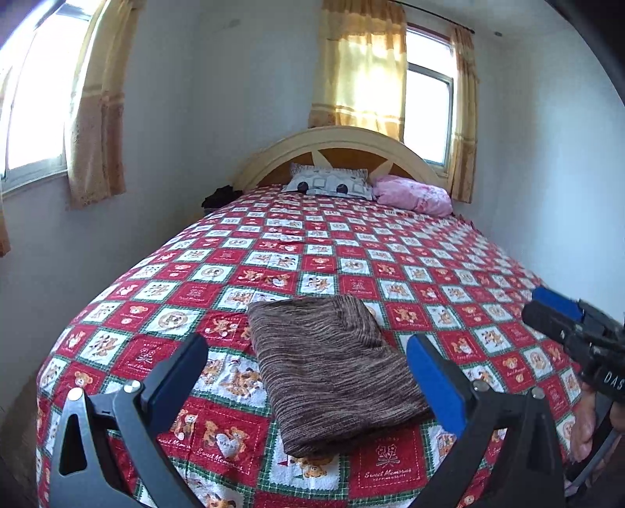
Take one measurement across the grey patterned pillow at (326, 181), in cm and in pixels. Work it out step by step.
Real size ~ 58.1 cm
Edge pixels: (291, 178), (370, 185)
Size in pixels = sqrt((370 - 291)**2 + (185 - 178)**2) = 79 px
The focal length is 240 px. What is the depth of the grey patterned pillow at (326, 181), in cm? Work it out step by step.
Distance = focal length * real size / size in pixels = 240 * 58.1 / 79 = 176.5 cm
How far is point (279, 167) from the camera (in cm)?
185.0
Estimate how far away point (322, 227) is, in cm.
97.0
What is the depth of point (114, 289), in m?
0.43
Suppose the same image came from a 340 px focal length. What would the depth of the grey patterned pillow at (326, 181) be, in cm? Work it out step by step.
Distance = focal length * real size / size in pixels = 340 * 58.1 / 79 = 250.1 cm
